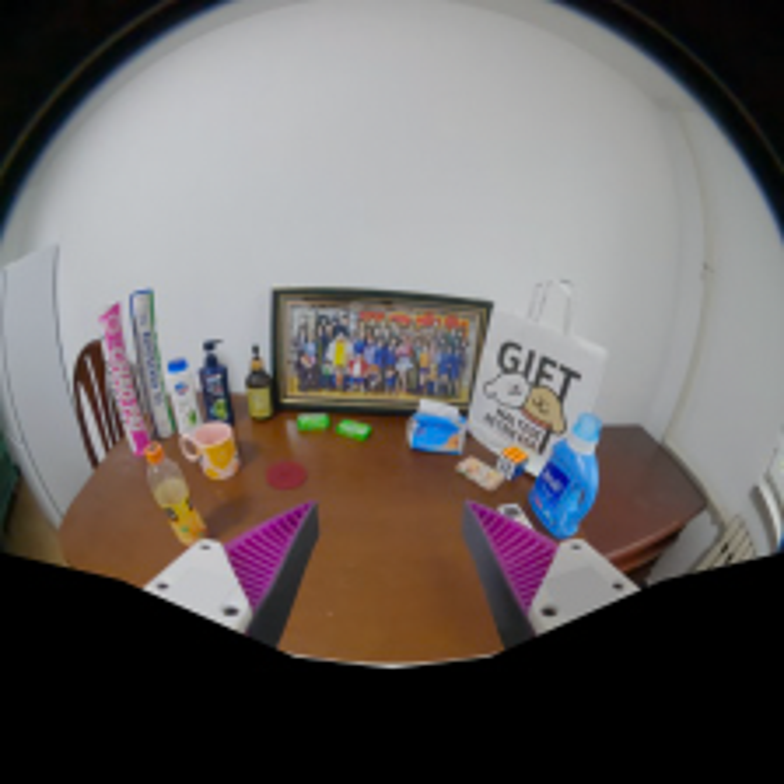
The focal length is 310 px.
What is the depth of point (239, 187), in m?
0.66
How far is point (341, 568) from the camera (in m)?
0.44
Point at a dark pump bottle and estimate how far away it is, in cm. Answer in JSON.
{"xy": [215, 376], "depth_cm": 67.2}
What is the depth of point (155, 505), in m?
0.46
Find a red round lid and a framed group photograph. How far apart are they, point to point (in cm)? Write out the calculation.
Red round lid: pixel (278, 474), depth ≈ 62.7 cm
Framed group photograph: pixel (348, 348), depth ≈ 83.8 cm
Gap in the image plane ≈ 32.9 cm
Depth gap = 83.8 - 62.7 = 21.1 cm
Distance = √(gap in the image plane² + depth gap²) = √(32.9² + 21.1²) = 39.1 cm
